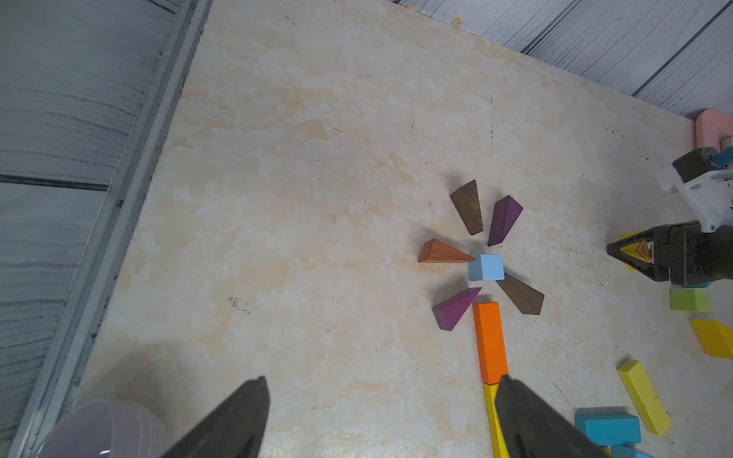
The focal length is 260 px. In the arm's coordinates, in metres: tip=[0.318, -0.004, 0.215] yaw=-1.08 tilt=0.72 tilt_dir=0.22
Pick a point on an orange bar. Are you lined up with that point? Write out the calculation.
Orange bar: at (490, 334)
Where the gripper would land, going straight down: (334, 331)
Error right in the picture: about 0.186 m
Error up in the picture: about -0.008 m
Picture right, in the arm's axes = (cos(yaw), sin(yaw)) = (cos(-1.08), sin(-1.08)) = (0.471, -0.882)
Picture up, in the arm's axes = (-sin(yaw), cos(yaw)) = (0.882, 0.471)
Move = error right * picture right + error up * picture up = 0.186 * (0.471, -0.882) + (-0.008) * (0.882, 0.471) = (0.081, -0.168) m
New position = tip + move = (0.318, -0.004) + (0.081, -0.168) = (0.399, -0.172) m
Length of the move = sqrt(0.081^2 + (-0.168)^2) = 0.187 m
Lined up (within 0.02 m)? 0.187 >= 0.02, so no
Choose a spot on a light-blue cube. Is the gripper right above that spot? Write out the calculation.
Light-blue cube: at (487, 268)
Where the gripper would land, going straight down: (334, 331)
Error right in the picture: about 0.178 m
Error up in the picture: about 0.066 m
Picture right, in the arm's axes = (cos(yaw), sin(yaw)) = (cos(-1.08), sin(-1.08)) = (0.471, -0.882)
Picture up, in the arm's axes = (-sin(yaw), cos(yaw)) = (0.882, 0.471)
Move = error right * picture right + error up * picture up = 0.178 * (0.471, -0.882) + 0.066 * (0.882, 0.471) = (0.142, -0.126) m
New position = tip + move = (0.318, -0.004) + (0.142, -0.126) = (0.460, -0.130) m
Length of the move = sqrt(0.142^2 + (-0.126)^2) = 0.190 m
Lined up (within 0.02 m)? 0.190 >= 0.02, so no
